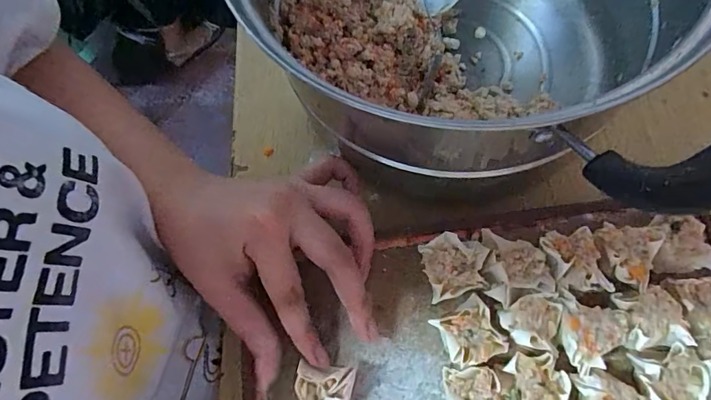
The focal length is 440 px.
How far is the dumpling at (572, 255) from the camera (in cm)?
26.2
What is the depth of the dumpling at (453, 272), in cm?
26.6
